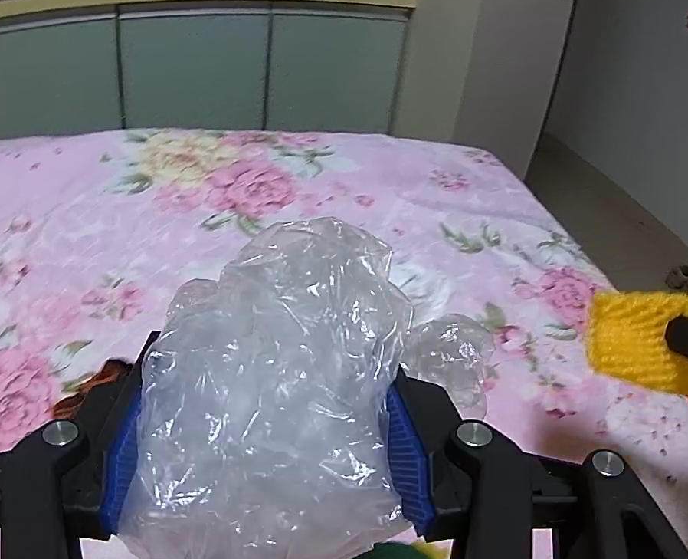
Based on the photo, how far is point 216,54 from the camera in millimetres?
984

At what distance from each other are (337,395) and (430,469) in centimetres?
2.7

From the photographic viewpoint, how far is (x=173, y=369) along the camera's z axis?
88 mm

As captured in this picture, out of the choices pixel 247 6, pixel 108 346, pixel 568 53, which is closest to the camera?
pixel 108 346

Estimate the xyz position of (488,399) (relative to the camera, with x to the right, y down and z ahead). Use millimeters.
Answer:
(91, 74, 278)

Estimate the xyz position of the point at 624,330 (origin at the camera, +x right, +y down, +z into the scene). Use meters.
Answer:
(0.134, 0.027, 0.196)

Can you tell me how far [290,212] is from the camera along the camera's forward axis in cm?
38.7

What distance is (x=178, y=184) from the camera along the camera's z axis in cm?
38.3

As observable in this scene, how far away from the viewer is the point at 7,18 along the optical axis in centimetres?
71.5

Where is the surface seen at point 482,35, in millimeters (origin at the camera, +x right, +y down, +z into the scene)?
(328, -524, 921)

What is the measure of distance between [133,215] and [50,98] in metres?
0.823

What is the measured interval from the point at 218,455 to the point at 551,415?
0.250 metres

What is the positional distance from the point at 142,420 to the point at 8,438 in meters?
0.182

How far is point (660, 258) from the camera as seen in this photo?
1.778 meters

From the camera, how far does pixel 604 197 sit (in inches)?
83.26

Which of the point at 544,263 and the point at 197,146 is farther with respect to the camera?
the point at 197,146

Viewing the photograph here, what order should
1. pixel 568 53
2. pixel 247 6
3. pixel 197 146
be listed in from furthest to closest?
pixel 568 53 → pixel 247 6 → pixel 197 146

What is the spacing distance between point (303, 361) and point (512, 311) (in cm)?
27.7

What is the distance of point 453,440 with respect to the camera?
0.080 m

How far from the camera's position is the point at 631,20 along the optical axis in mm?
1671

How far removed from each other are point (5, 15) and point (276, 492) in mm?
1118

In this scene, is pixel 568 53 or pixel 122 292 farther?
pixel 568 53

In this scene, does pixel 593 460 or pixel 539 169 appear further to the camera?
pixel 539 169
